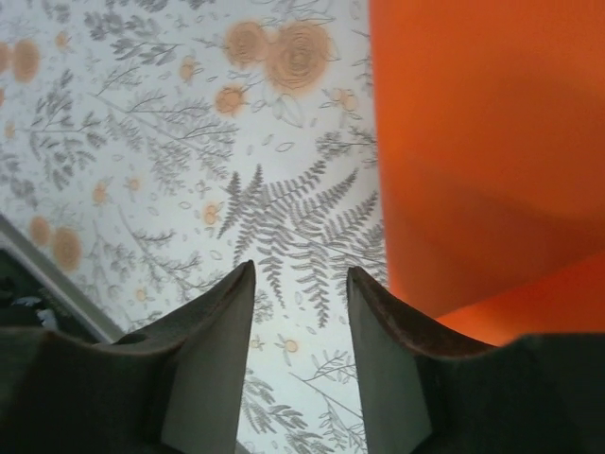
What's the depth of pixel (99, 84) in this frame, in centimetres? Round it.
31 centimetres
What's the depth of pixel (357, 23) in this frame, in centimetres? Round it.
22 centimetres
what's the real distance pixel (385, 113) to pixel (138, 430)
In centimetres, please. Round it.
20 centimetres
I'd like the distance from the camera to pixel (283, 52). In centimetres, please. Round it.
24 centimetres
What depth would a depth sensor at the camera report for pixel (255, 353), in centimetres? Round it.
26 centimetres
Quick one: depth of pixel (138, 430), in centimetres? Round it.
5 centimetres
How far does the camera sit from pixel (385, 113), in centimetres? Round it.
22 centimetres
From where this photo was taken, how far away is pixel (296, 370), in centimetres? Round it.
25 centimetres
